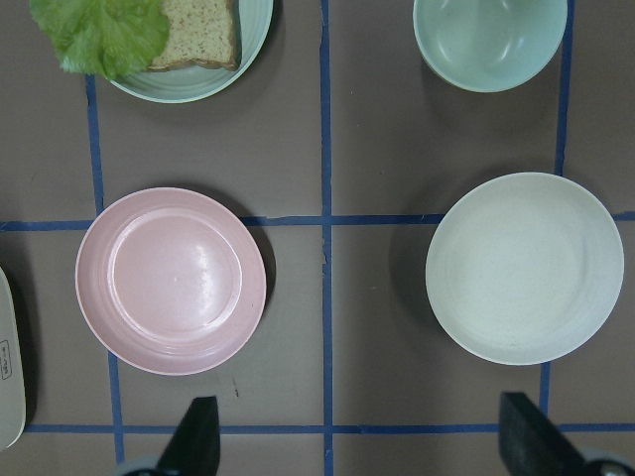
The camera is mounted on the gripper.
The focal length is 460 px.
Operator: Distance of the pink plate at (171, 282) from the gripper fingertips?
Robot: 38.4 cm
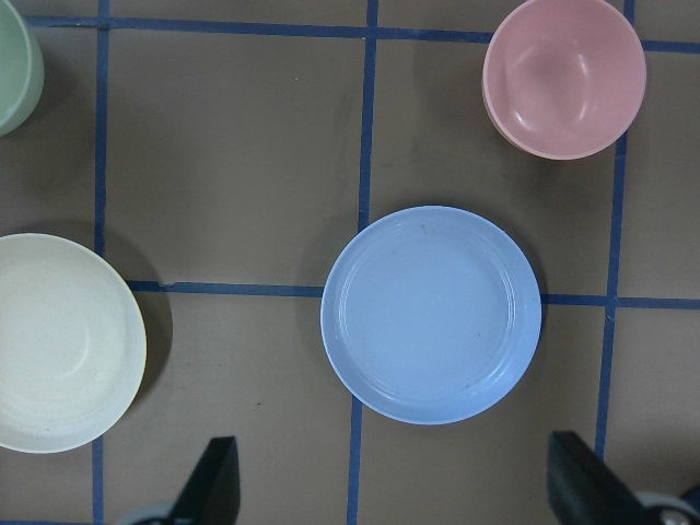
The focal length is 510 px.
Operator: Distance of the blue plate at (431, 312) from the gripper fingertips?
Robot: 32.5 cm
